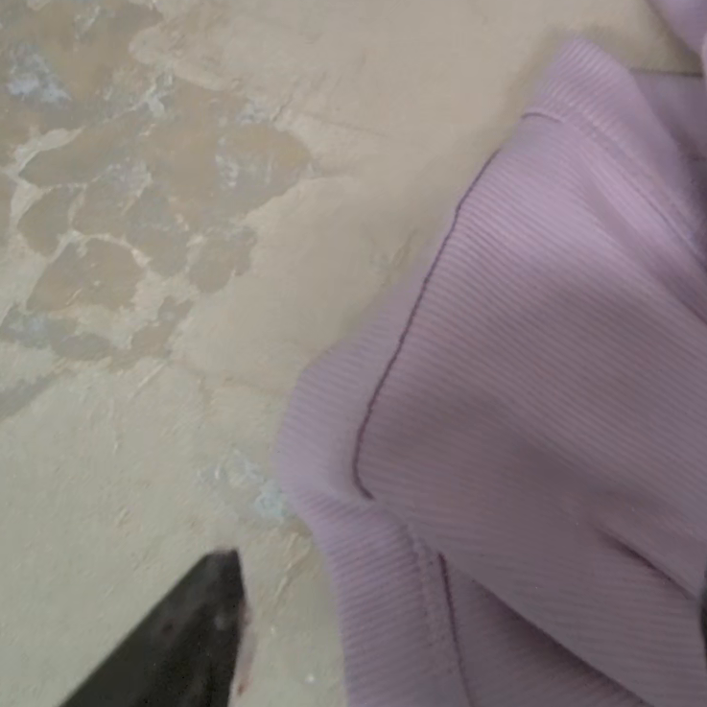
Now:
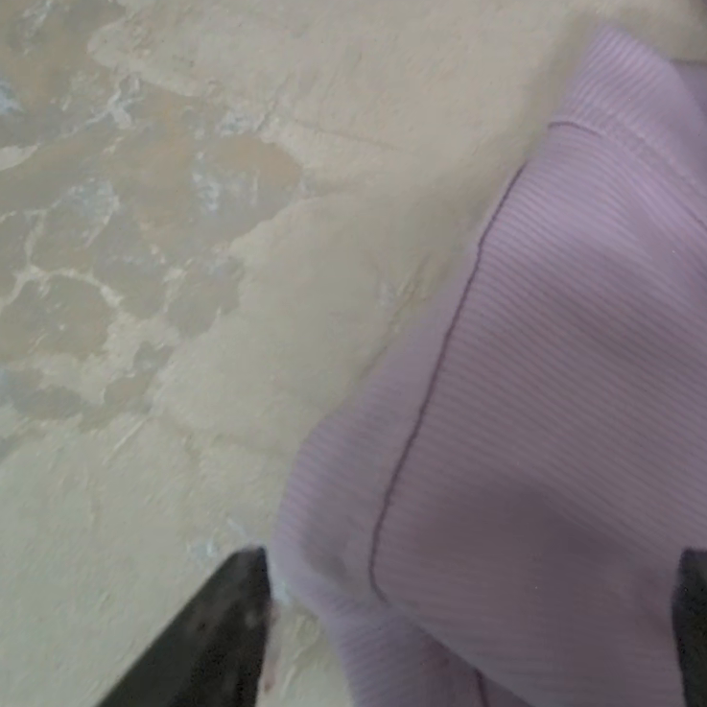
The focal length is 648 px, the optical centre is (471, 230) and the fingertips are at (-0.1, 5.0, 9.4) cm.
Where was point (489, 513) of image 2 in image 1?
[455, 426]
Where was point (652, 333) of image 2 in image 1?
[600, 285]
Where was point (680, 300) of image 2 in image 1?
[624, 258]
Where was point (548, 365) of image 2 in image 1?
[509, 309]
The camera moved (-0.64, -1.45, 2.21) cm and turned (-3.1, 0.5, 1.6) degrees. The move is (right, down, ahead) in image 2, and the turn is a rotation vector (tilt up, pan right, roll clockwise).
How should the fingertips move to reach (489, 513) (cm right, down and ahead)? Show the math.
In image 1: (455, 426)
Lens distortion: small
Corrected for the turn = (455, 426) rotated by (3.1, -0.5, -1.6) degrees = (455, 389)
Shift in y = 389 - 513 = -124 px
Pixels from centre = 389 - 230 = 159 px
Depth = (focal length * move down - pixels from centre * move ahead) / shift = (648 * (-1.45) - 159 * 2.21) / (-124) = (-939.6 - 351.39) / (-124) = -1290.99 / (-124) = 10.4 cm
Right of the camera ≈ 0.3 cm
Down from the camera ≈ 4.3 cm
Offset = (right, down, depth) - fingertips = (0.3, 4.3, 10.4) - (-0.1, 5.0, 9.4) = (0.4, -0.7, 1.0) cm
Would closing now pinch that exact spot? maybe
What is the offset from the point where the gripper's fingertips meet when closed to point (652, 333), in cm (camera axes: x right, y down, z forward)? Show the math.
In image 1: (600, 285)
Lens distortion: small
Corrected for the turn = (600, 285) rotated by (3.1, -0.5, -1.6) degrees = (595, 246)
Shift in y = 246 - 333 = -87 px
Pixels from centre = 246 - 230 = 16 px
Depth = (focal length * move down - pixels from centre * move ahead) / shift = (648 * (-1.45) - 16 * 2.21) / (-87) = (-939.6 - 35.36) / (-87) = -974.96 / (-87) = 11.2 cm
Right of the camera = (x - centre x) * depth / focal length = (652 - 471) * 11.2 / 648 = 3.1 cm
Down from the camera = (y - centre y) * depth / focal length = (333 - 230) * 11.2 / 648 = 1.8 cm
Offset = (right, down, depth) - fingertips = (3.1, 1.8, 11.2) - (-0.1, 5.0, 9.4) = (3.2, -3.2, 1.8) cm
Would closing now pinch that exact spot? no
